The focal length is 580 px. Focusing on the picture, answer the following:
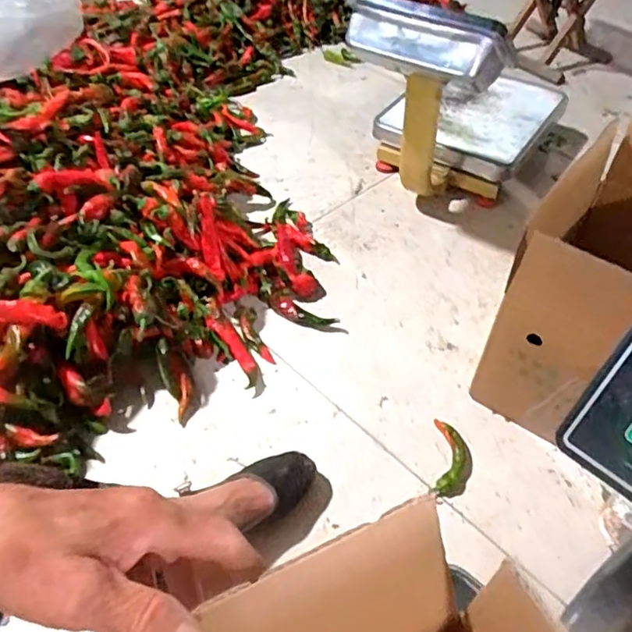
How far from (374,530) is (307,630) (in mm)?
61

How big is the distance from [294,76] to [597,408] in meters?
1.315

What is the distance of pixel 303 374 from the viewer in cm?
85.2

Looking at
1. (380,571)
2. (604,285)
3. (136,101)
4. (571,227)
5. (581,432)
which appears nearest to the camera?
(380,571)

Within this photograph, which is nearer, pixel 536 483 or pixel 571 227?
pixel 536 483

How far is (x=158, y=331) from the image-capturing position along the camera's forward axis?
824mm

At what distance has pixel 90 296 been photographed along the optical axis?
738 millimetres

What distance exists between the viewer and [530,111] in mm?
1135

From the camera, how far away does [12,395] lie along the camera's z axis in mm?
720

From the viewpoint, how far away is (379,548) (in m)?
0.299

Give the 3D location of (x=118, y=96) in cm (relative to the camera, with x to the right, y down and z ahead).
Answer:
(-40.0, -44.4, 116.5)

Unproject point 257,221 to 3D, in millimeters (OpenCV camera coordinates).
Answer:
(-110, -177, 1075)

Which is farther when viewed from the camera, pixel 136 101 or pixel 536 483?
pixel 136 101

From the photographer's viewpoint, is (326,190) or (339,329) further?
(326,190)

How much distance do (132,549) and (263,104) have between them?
4.403ft

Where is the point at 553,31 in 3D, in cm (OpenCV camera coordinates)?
(59.7, -71.5, 144.8)

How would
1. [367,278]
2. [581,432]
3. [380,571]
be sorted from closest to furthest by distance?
1. [380,571]
2. [581,432]
3. [367,278]

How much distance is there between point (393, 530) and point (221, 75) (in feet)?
4.719

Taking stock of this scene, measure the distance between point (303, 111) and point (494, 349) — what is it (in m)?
0.912

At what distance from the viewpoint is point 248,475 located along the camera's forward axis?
684 millimetres

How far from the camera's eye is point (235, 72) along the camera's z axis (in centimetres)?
150.8

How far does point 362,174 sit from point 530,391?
624mm

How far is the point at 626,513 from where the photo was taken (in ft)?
1.951
